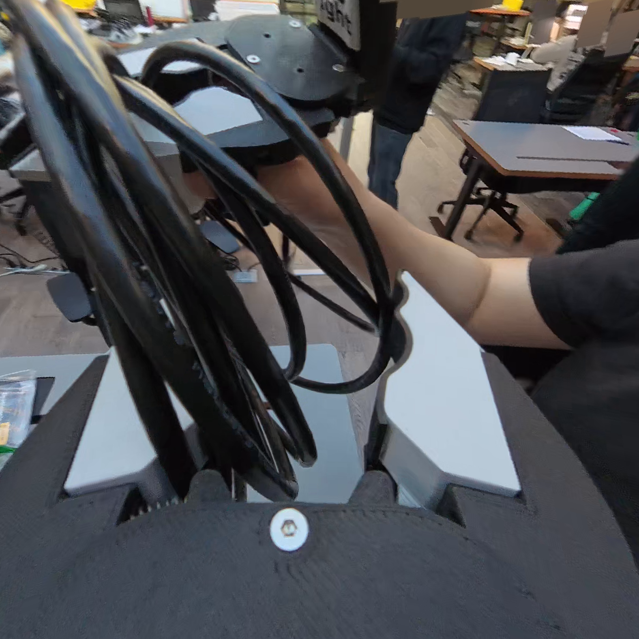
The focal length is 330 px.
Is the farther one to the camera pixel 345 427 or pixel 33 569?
pixel 345 427

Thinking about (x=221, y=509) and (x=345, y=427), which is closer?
(x=221, y=509)

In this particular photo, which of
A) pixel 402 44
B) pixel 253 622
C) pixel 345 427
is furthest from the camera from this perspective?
pixel 402 44

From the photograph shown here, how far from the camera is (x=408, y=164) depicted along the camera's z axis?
11.025 ft

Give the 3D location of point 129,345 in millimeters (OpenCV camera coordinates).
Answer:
(-40, 5, 67)

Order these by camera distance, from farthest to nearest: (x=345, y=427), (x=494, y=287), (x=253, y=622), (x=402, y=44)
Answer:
(x=402, y=44), (x=345, y=427), (x=494, y=287), (x=253, y=622)

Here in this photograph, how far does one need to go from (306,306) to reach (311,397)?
1.22 metres

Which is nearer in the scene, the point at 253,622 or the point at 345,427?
the point at 253,622

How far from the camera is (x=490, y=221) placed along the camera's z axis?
2804mm

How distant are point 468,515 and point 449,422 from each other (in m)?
0.02

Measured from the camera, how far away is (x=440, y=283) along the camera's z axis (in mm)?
336

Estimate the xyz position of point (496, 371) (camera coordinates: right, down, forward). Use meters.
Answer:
(0.044, 0.013, 0.086)

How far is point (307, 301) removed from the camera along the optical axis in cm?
201.2

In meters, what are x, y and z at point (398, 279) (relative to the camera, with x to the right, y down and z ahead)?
(0.029, -0.016, 0.125)

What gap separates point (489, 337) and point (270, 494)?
1.172ft

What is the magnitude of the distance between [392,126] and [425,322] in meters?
2.13

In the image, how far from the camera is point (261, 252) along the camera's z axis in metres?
0.11

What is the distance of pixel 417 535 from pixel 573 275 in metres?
0.37

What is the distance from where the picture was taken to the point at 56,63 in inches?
2.24

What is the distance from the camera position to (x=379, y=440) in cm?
7.6

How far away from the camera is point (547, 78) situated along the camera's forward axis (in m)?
2.27

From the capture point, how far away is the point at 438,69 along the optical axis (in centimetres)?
161.9

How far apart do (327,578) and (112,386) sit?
0.06 metres
